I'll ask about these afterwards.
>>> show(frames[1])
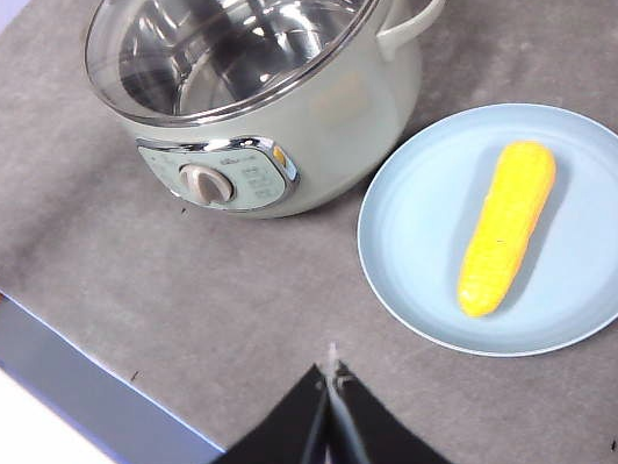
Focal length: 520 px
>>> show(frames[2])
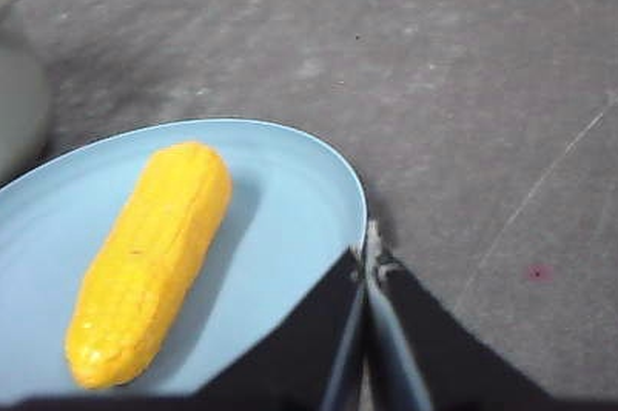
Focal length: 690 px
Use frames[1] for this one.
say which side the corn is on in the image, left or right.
right
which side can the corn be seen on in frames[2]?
left
